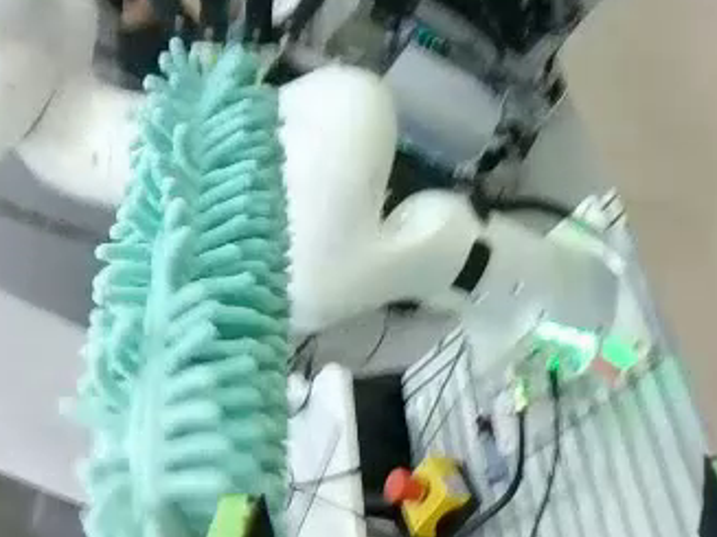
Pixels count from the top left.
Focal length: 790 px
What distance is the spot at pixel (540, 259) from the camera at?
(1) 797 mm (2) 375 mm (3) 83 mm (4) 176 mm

(1) 797 mm

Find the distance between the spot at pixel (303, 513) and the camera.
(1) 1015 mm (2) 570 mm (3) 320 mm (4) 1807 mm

(1) 1015 mm

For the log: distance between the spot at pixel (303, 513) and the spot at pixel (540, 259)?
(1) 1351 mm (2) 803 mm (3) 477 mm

(3) 477 mm

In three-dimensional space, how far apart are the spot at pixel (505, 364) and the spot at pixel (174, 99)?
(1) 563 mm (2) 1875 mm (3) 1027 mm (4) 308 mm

(1) 563 mm

